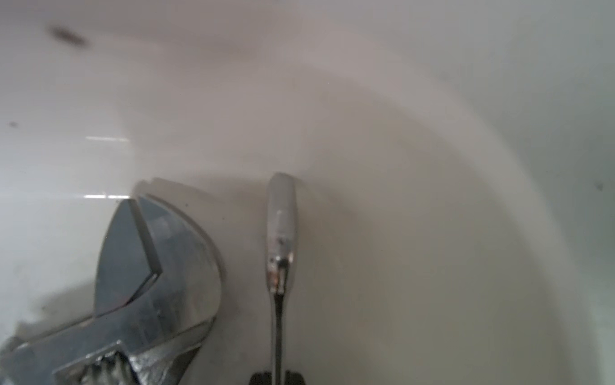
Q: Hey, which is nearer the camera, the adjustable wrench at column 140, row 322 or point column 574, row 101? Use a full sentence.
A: Of point column 574, row 101 and the adjustable wrench at column 140, row 322, the one nearer the lens is the adjustable wrench at column 140, row 322.
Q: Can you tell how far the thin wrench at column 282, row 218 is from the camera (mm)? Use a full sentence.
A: Looking through the camera, the thin wrench at column 282, row 218 is about 88 mm away.
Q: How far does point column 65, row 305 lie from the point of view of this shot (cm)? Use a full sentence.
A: The estimated depth of point column 65, row 305 from the camera is 7 cm.
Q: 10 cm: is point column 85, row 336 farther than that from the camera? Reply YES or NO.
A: NO
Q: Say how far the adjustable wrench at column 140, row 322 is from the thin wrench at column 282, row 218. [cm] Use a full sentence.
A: Measured in 3D, the distance from the adjustable wrench at column 140, row 322 to the thin wrench at column 282, row 218 is 5 cm.
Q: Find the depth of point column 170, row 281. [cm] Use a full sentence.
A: Seen from the camera, point column 170, row 281 lies at a depth of 8 cm.
